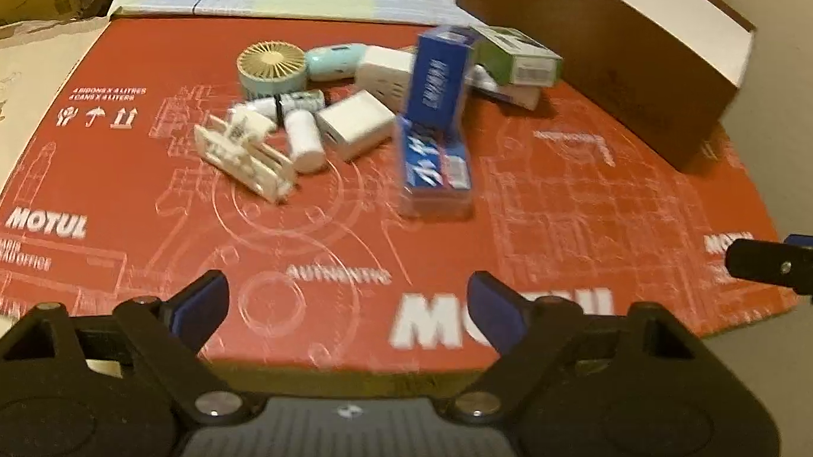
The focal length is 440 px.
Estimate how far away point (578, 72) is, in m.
0.416
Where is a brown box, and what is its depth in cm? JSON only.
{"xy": [645, 43], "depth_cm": 33.2}
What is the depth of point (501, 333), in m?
0.106
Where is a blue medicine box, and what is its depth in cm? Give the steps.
Pixel: (444, 51)
Opposite edges: (412, 71), (465, 81)
Apparent span = √((465 - 412)² + (81 - 71)²) = 54 px
Actual span ≈ 3.7 cm
Depth = focal length · actual span / apparent span = 440 · 3.7 / 54 = 30.1 cm
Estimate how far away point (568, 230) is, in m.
0.316
